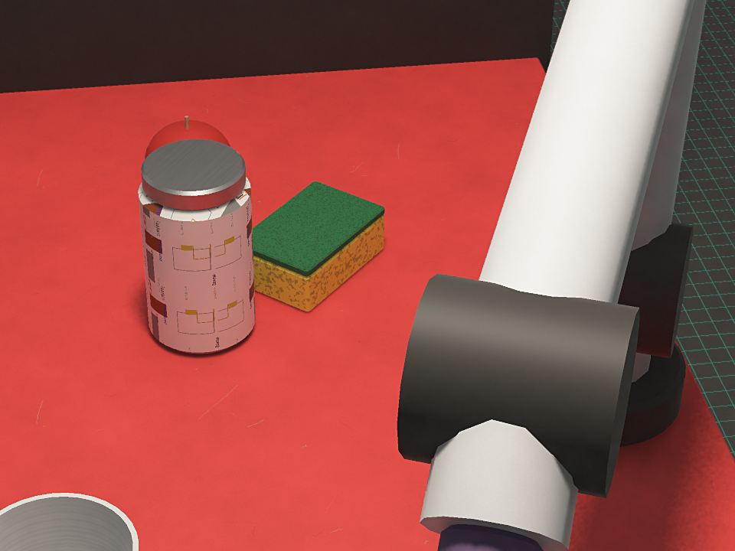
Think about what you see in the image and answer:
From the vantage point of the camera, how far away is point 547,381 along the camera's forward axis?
0.73 m

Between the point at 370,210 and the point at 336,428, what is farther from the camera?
the point at 370,210

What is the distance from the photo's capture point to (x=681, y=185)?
9.483 ft

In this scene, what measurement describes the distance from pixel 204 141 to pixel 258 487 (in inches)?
9.50

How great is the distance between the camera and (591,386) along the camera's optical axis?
72.3 centimetres

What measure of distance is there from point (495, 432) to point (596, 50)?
0.24 metres

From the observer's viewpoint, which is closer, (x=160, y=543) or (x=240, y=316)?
(x=160, y=543)

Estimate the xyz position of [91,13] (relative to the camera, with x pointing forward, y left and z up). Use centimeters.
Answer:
(144.5, 23.3, 22.1)

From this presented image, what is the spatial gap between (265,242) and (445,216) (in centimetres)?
16.8

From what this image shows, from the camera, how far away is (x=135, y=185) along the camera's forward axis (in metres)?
1.36

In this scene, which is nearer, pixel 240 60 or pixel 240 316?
pixel 240 316

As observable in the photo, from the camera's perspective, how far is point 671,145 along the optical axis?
104.4 centimetres

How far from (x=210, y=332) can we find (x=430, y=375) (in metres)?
0.45

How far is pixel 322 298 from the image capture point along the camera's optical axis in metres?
1.23

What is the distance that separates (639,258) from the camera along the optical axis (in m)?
1.05

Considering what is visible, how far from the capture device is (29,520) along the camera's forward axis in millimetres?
933

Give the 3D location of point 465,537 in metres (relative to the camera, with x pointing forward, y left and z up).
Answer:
(0.730, -0.042, -0.112)
